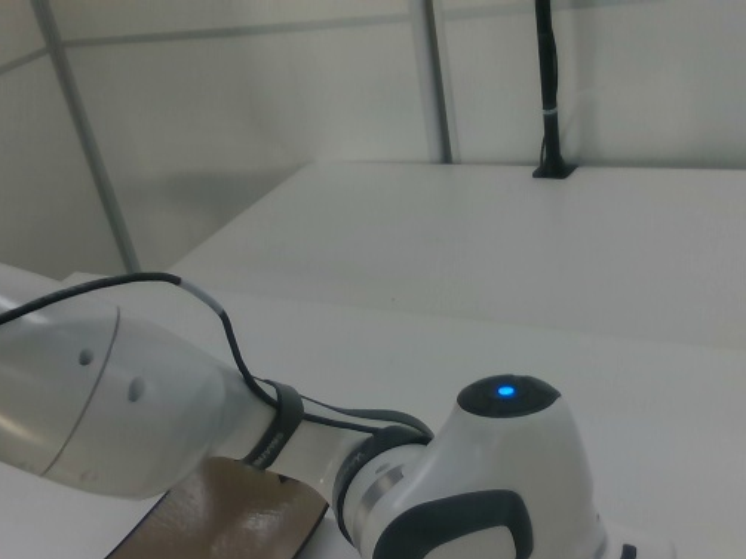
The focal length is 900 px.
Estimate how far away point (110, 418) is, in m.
0.489
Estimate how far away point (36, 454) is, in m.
0.494
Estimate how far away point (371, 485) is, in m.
0.636
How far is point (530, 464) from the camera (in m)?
0.601
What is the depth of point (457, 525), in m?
0.589
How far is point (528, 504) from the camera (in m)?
0.612
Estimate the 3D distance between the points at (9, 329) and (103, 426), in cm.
7.0
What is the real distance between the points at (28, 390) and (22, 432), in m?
0.025
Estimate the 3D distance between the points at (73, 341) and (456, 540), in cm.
27.0
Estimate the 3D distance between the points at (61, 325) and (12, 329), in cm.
2.5
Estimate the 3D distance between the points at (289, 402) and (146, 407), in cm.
17.4
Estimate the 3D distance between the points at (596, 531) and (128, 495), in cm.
33.2
